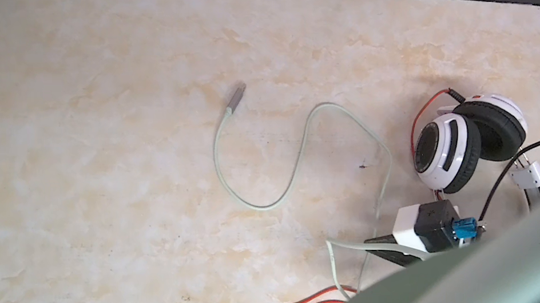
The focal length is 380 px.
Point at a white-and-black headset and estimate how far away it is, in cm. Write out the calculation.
Pixel: (477, 130)
Edges: (438, 191), (498, 95)
Size in pixels = √((498 − 438)² + (191 − 95)²) = 113 px
Actual size ≈ 14.1 cm
Depth = focal length × actual size / size in pixels = 380 × 14.1 / 113 = 47.4 cm
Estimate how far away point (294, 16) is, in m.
0.608
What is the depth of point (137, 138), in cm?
52.4
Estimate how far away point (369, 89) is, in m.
0.592
